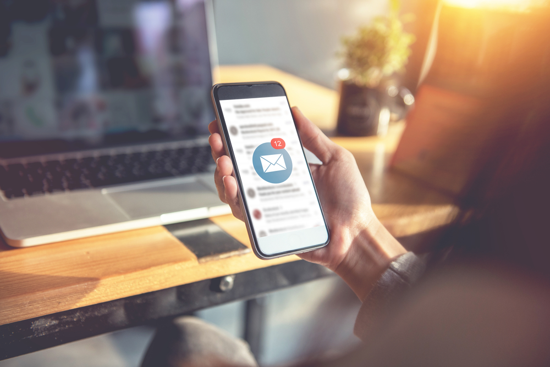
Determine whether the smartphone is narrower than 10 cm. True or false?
True.
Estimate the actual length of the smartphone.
It's about 15.4 cm long.
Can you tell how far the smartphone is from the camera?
About 41.3 cm.
